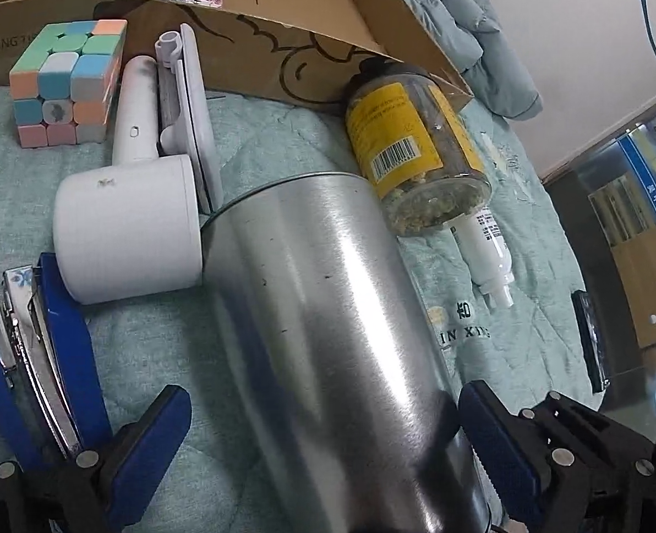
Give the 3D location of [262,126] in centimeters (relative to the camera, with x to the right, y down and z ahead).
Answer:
(-5.4, -11.7, 26.3)

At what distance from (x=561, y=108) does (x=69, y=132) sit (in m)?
2.499

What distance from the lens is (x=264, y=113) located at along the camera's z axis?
27.2 centimetres

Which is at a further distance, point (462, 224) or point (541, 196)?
point (541, 196)

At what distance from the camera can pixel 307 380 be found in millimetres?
122

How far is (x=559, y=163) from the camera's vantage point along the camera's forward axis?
238.0cm

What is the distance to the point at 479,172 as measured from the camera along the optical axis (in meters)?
0.232

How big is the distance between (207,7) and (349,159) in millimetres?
183

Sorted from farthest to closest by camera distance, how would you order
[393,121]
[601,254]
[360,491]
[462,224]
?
[601,254]
[462,224]
[393,121]
[360,491]

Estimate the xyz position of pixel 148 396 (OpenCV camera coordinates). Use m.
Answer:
(-0.090, 0.064, 0.144)

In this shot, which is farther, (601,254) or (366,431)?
(601,254)

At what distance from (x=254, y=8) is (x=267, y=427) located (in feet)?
1.516

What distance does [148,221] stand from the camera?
0.420 ft

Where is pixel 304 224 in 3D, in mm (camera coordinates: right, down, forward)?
(-9, -17, 137)

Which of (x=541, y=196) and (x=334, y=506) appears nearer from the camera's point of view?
(x=334, y=506)

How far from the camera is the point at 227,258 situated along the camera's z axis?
14.2 cm

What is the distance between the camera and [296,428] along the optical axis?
12.0cm

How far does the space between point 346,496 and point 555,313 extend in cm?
46.2

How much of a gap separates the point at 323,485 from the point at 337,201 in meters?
0.118

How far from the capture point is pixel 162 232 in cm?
13.2

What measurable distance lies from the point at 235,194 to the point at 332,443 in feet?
0.556

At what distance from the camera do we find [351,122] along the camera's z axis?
0.279m

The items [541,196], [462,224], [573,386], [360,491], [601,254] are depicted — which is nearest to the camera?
[360,491]
